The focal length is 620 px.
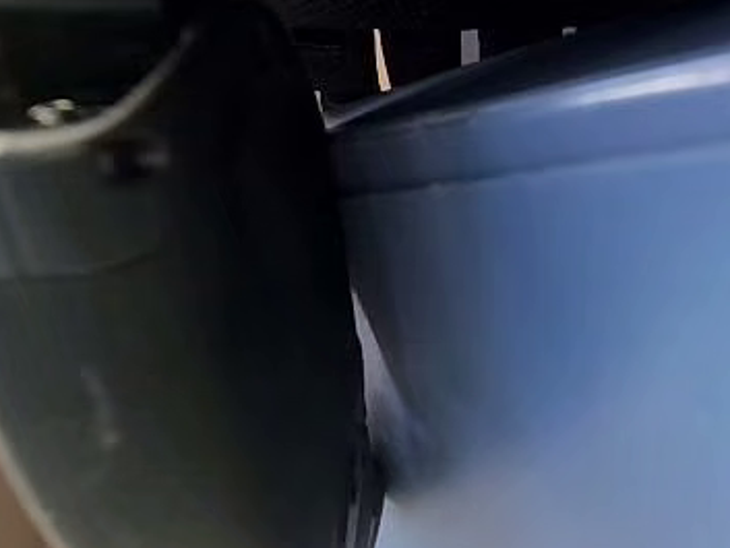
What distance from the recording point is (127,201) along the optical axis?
5.6 centimetres

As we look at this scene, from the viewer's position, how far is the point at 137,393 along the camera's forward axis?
0.212 ft

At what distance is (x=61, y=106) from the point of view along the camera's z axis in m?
0.056

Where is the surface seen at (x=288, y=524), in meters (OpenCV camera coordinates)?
(-0.008, 0.027, 0.075)

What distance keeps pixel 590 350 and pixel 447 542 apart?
49 mm

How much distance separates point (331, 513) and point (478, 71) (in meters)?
0.054

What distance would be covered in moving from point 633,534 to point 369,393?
0.038 m

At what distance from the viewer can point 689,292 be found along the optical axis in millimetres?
50

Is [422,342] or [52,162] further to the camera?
[422,342]

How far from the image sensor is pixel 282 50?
6.4cm

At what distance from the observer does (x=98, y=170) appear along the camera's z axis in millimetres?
54

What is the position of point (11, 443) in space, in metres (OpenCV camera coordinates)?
(-0.034, 0.016, 0.071)

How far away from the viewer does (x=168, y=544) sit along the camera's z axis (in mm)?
74

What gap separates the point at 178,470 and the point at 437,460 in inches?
1.29

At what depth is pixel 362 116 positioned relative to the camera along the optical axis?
7.1cm

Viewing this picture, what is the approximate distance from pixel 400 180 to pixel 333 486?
3.8 centimetres

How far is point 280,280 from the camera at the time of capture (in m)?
0.067

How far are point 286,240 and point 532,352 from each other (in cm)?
2.8

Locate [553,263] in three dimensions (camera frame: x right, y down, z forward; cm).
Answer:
(1.8, -0.1, 5.8)
